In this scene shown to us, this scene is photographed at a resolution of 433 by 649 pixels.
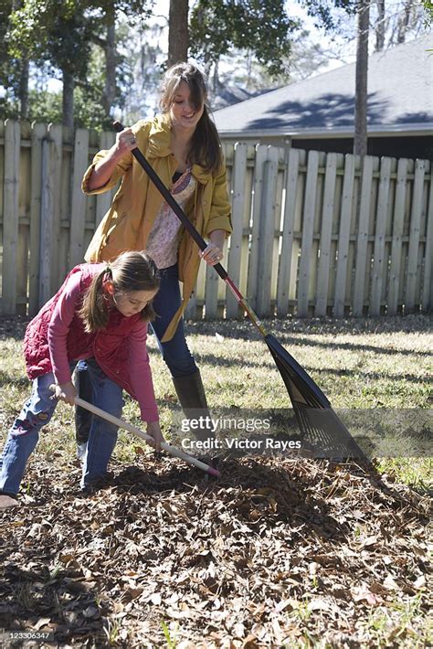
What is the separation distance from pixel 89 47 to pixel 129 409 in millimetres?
17601

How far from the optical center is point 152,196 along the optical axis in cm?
370

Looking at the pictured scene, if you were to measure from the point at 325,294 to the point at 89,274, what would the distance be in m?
6.40

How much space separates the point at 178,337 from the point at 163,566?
1.33 metres

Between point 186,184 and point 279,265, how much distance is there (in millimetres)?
5334

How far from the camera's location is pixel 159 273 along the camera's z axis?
3.84m

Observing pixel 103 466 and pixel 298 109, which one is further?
pixel 298 109

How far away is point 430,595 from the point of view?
2.74 metres

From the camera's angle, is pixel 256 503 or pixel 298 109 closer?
pixel 256 503

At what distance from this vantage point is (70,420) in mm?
4672

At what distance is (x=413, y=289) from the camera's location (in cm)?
1027

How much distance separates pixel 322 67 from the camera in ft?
178

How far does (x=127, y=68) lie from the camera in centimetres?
4700

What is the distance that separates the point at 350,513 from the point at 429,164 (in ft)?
25.7

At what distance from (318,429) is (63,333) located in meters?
1.51

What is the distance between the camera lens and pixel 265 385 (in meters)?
5.58

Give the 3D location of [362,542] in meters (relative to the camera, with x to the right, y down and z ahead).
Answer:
(0.60, 0.89, 3.11)

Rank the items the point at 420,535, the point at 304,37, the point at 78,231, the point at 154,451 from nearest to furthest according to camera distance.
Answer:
the point at 420,535 → the point at 154,451 → the point at 78,231 → the point at 304,37

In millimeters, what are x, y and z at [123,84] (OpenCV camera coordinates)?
(-4676, -12094, 38312)

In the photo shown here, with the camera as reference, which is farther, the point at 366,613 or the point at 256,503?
the point at 256,503

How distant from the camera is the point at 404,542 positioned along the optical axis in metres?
3.12

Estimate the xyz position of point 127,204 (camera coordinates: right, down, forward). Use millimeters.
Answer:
(-437, -589, 3725)

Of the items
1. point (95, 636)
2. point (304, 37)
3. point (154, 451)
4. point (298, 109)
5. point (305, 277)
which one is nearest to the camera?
point (95, 636)
